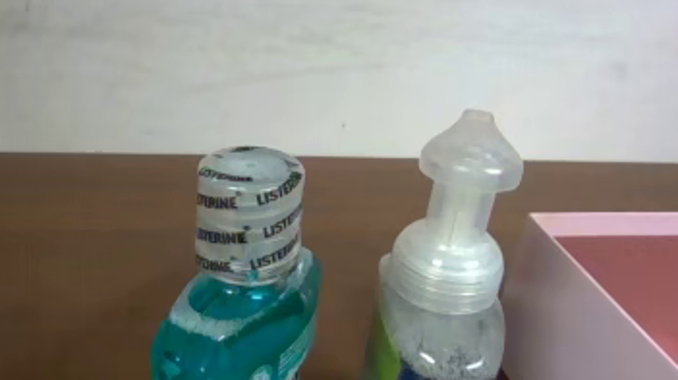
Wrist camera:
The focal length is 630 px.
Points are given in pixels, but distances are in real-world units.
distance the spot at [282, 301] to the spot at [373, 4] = 455 mm
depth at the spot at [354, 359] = 371 mm
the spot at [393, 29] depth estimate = 608 mm
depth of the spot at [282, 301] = 190 mm
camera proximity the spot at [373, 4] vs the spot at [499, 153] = The spot at [499, 153]
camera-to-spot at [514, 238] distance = 534 mm
